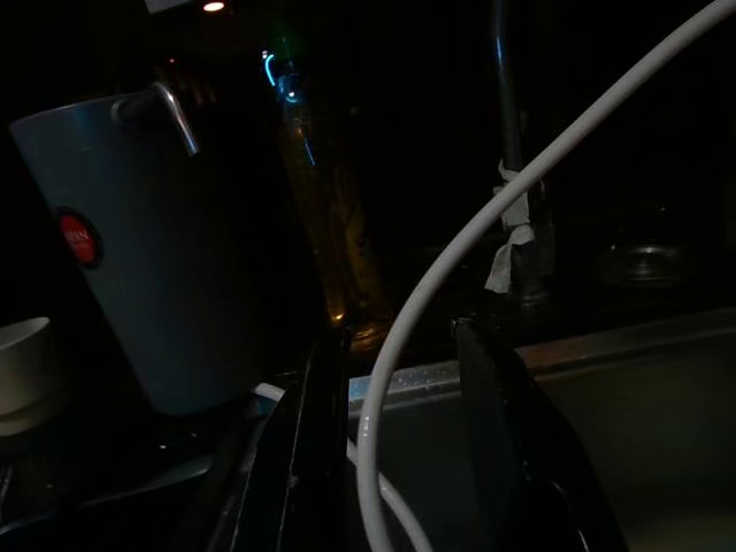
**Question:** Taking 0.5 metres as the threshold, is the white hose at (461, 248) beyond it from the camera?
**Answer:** No.

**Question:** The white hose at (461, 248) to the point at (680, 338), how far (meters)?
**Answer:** 0.233

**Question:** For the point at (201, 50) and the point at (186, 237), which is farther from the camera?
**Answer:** point at (201, 50)

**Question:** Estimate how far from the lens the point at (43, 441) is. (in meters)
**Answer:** 0.369

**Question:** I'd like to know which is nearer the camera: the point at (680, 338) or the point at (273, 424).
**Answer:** point at (273, 424)

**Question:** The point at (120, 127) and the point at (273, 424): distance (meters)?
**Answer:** 0.283

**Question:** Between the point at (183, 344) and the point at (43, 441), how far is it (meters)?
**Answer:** 0.150

